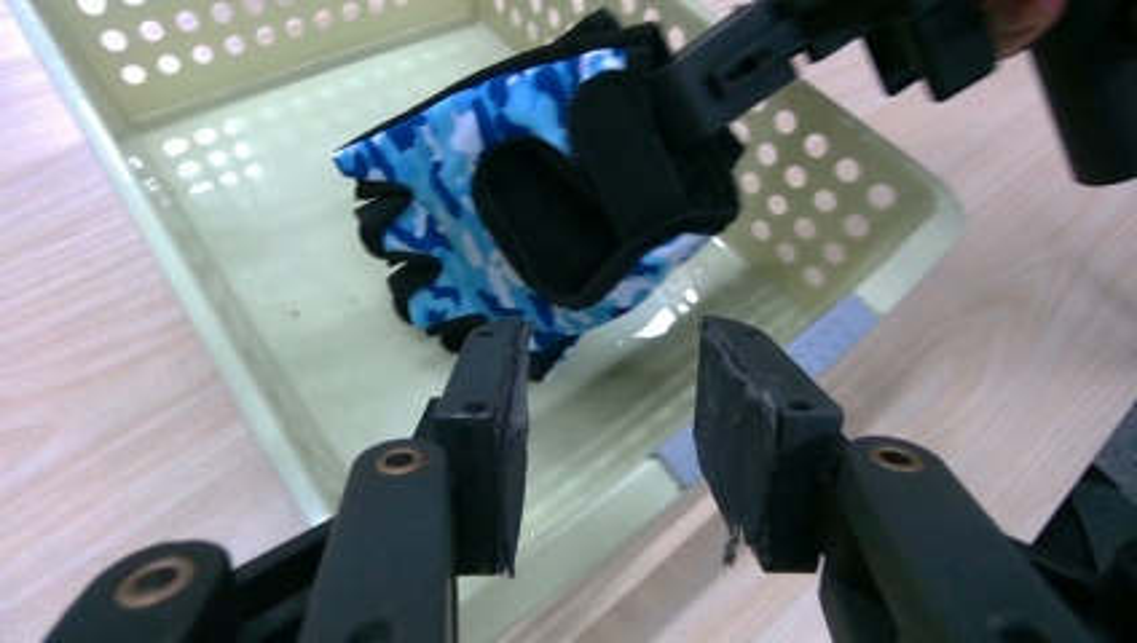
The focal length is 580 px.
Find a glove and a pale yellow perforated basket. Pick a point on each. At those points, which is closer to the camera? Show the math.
Glove: at (534, 212), depth ≈ 16.7 cm
Pale yellow perforated basket: at (218, 89), depth ≈ 27.7 cm
Comparison: 16.7 < 27.7
Closer to the camera: glove
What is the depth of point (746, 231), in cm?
25.9
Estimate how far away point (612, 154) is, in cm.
15.9
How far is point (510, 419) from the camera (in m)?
0.079
